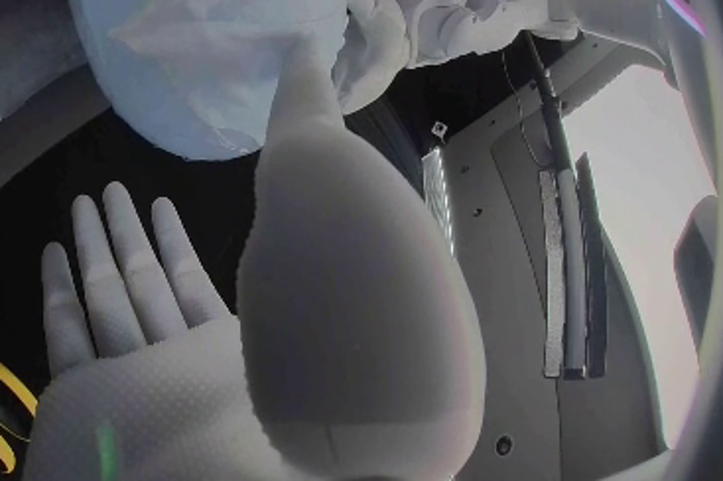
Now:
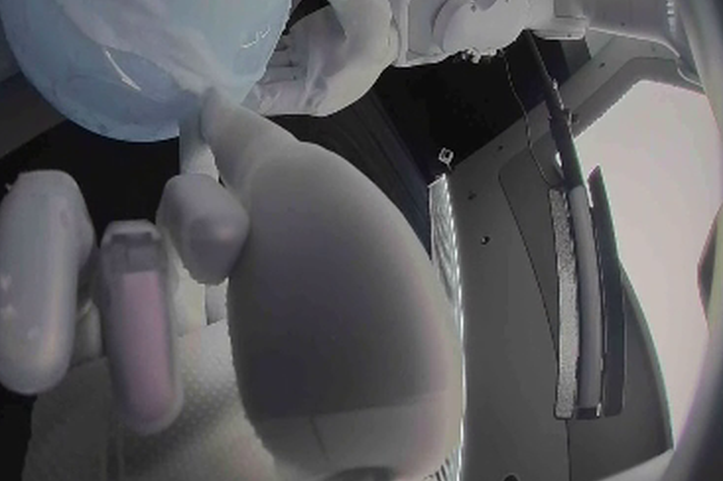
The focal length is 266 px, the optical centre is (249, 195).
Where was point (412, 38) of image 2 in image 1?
[421, 43]
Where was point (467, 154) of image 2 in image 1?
[460, 128]
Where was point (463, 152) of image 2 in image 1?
[457, 126]
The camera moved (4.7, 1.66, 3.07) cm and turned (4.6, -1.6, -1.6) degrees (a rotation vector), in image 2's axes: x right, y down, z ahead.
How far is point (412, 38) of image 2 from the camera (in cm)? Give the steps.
Same point in image 1: (421, 43)
Lens distortion: too large to triangulate
Estimated depth: about 21.9 cm
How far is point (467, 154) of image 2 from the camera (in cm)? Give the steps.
Same point in image 1: (460, 128)
Lens distortion: too large to triangulate
Estimated depth: about 220.9 cm
